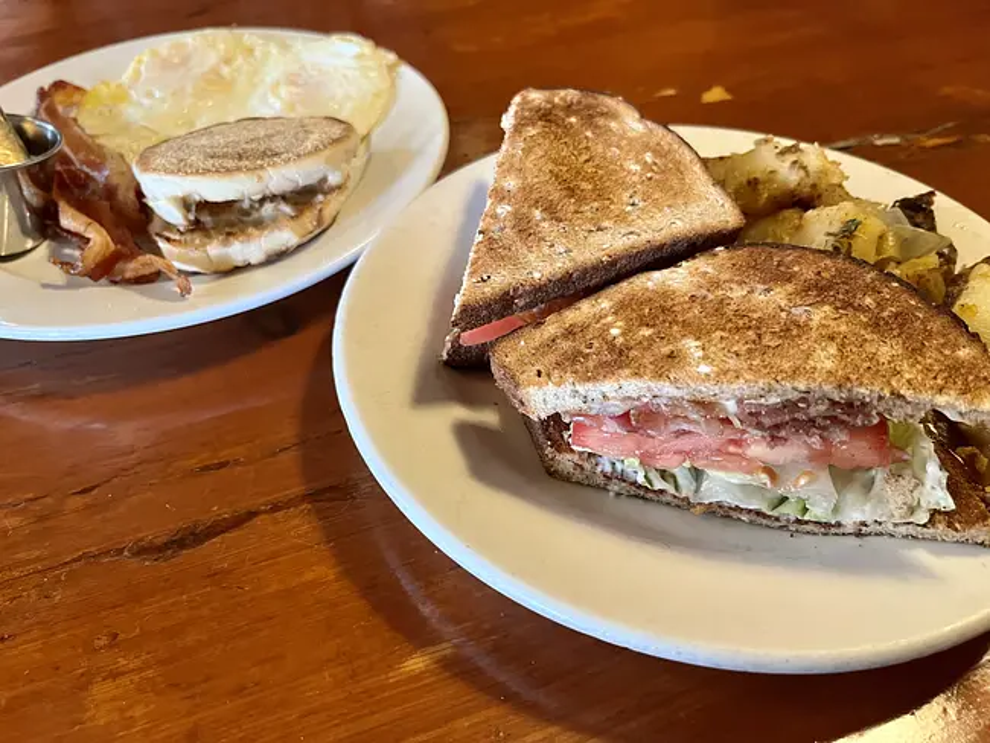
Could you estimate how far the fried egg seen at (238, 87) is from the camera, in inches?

20in

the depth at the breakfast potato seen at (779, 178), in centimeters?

41cm

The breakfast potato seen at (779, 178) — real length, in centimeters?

4cm

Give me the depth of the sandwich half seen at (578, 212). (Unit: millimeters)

404mm

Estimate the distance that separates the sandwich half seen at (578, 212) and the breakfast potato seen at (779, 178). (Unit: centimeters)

7cm

